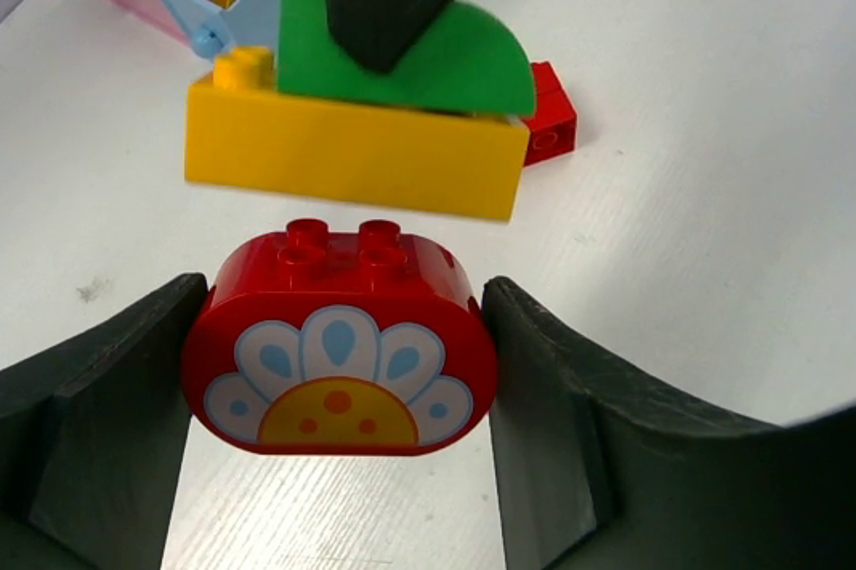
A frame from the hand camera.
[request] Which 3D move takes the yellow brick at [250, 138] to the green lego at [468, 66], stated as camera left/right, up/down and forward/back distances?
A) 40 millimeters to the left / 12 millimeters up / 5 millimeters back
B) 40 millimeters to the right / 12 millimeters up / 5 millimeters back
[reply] B
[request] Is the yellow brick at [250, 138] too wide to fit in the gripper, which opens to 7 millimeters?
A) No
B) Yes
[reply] B
